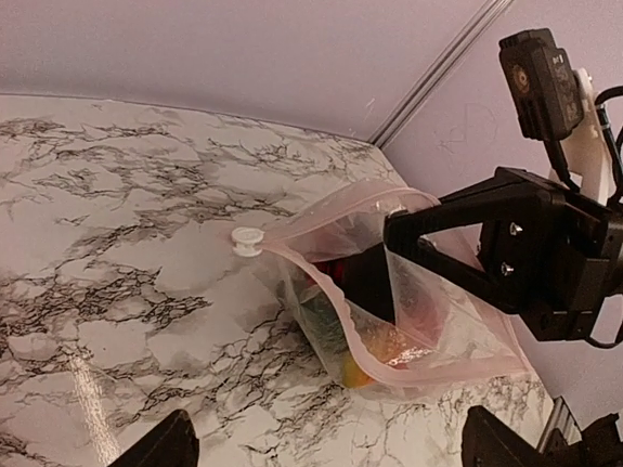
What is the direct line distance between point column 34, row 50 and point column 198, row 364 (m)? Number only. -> 0.426
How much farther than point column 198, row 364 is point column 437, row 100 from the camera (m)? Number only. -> 0.490
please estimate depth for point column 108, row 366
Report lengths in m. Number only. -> 0.236
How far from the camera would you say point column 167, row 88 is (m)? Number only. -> 0.494
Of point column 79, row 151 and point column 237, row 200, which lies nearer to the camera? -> point column 79, row 151
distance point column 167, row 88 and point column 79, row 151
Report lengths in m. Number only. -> 0.197
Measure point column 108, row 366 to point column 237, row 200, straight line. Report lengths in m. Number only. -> 0.259
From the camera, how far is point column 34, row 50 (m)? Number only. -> 0.329
